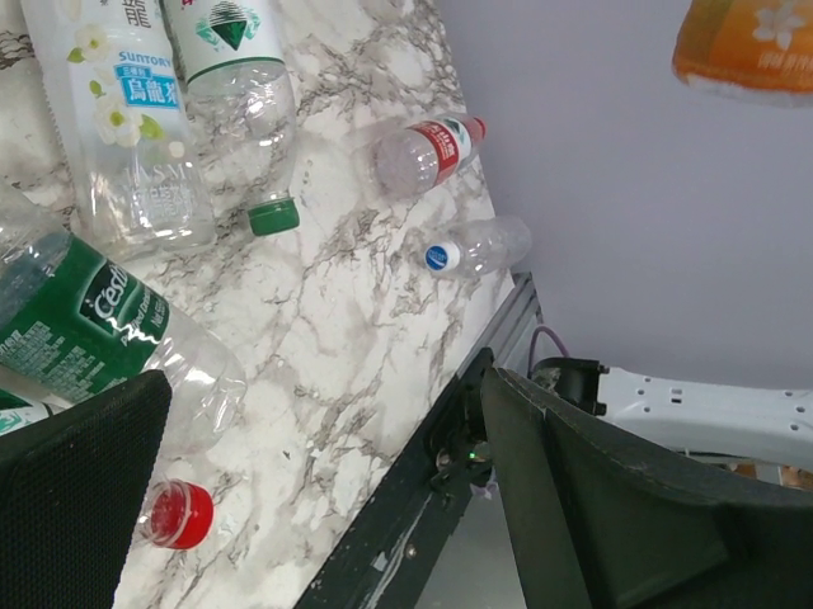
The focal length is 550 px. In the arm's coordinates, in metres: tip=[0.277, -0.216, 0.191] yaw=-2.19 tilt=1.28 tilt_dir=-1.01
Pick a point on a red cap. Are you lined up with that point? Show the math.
Red cap: at (182, 513)
Where the gripper would land if lowered vertically: (23, 400)
Gap right in the image ~ 0.061 m
Gap up in the image ~ -0.053 m
Image right, in the arm's axes = (cos(yaw), sin(yaw)) = (cos(-2.19), sin(-2.19)) = (-0.580, -0.814)
Image up, in the arm's axes = (-sin(yaw), cos(yaw)) = (0.814, -0.580)
Move = gap right * image right + gap up * image up = 0.061 * (-0.580, -0.814) + (-0.053) * (0.814, -0.580) = (-0.079, -0.019) m
Goal = tip + move = (0.277, -0.216) + (-0.079, -0.019) = (0.198, -0.235) m
Length of the move = sqrt((-0.079)**2 + (-0.019)**2) = 0.081 m
Lined up (within 0.02 m)? 0.081 >= 0.02, so no
